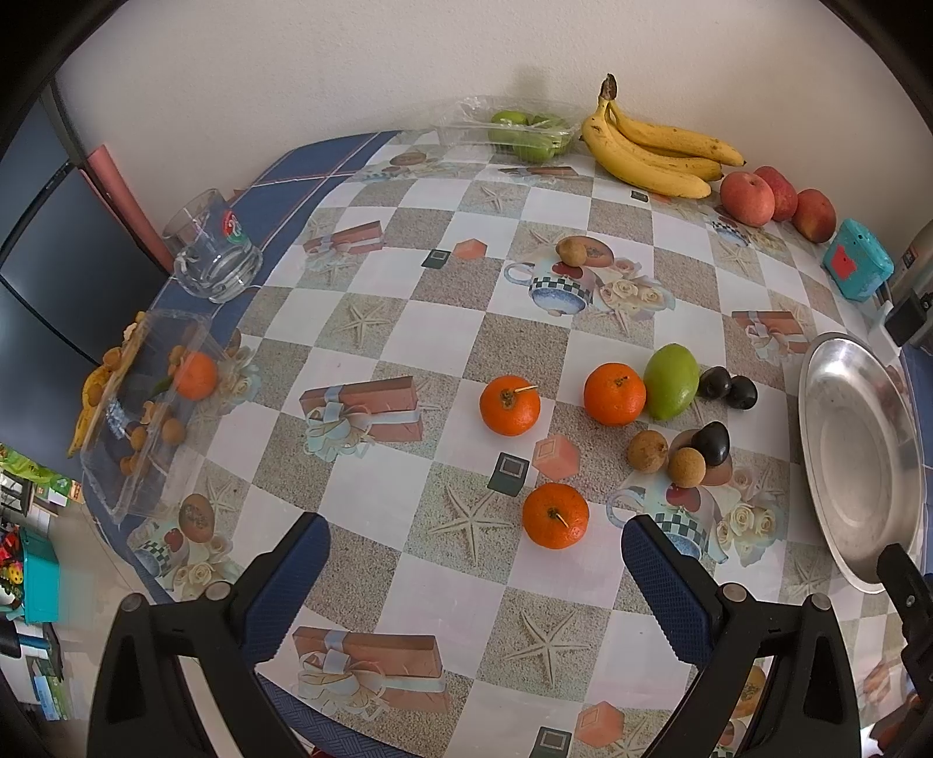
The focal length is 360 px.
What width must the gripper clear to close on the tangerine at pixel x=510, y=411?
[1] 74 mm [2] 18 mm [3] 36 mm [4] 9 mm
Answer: 3
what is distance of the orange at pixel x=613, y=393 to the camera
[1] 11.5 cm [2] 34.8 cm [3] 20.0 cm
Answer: 3
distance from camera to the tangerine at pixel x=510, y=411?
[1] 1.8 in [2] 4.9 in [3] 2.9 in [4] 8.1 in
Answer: 4
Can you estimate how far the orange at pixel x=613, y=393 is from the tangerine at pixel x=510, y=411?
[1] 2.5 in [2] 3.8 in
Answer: 1
